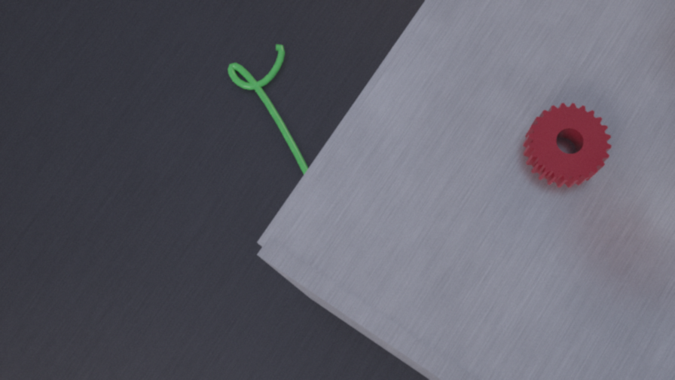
is the camera less than 20cm away from the spot at pixel <591, 187>
Reply YES or NO.
Answer:
NO.
How much farther from the camera is the spot at pixel <305, 170> than the gear at <574, 130>? Reply in plain English.
Answer:
The distance from the camera to the spot at pixel <305, 170> exceeds that to the gear at <574, 130> by 26.0cm.
What's the distance between the spot at pixel <291, 79> and the gear at <574, 130>? Reply in plain English.
Answer:
A string stretched from the spot at pixel <291, 79> to the gear at <574, 130> would measure 32.9cm.
Depth estimate for the spot at pixel <304, 370>, please. Reply in plain English.
Answer:
Looking through the camera, the spot at pixel <304, 370> is about 55.0cm away.
Depth check: which is nearer the camera, the spot at pixel <111, 53> or the spot at pixel <407, 146>? Reply in plain English.
Answer:
Between the spot at pixel <111, 53> and the spot at pixel <407, 146>, the lens is nearest to the spot at pixel <407, 146>.
What's the distance to the spot at pixel <291, 79> from the camera position? Reply in plain English.
Answer:
The spot at pixel <291, 79> appears at a camera distance of 60.8cm.
